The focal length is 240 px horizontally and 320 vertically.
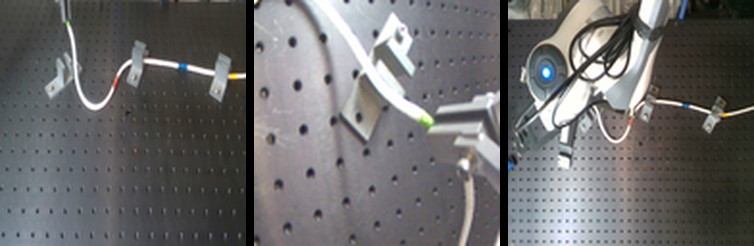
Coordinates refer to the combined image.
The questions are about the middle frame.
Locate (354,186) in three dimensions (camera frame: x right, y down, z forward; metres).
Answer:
(-0.018, 0.038, 0.188)

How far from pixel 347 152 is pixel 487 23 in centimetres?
25.2

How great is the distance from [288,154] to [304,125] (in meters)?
0.020

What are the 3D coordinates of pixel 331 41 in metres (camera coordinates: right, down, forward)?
(-0.035, -0.047, 0.178)

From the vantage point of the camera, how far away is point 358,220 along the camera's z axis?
189 mm

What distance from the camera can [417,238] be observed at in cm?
22.5

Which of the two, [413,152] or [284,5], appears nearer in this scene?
[284,5]

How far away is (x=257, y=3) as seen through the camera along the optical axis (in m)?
0.146

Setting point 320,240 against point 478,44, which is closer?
point 320,240

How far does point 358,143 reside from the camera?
0.191 m

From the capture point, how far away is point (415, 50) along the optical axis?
0.742 feet

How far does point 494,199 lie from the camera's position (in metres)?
0.309

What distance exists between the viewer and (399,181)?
21.3 centimetres

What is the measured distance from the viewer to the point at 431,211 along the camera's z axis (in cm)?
23.5

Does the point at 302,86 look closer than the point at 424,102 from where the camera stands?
Yes

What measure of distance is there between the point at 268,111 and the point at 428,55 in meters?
0.160

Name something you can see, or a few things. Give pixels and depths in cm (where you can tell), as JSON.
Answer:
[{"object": "fixture", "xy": [379, 80], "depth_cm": 15.5}, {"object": "cable", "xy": [358, 50]}]
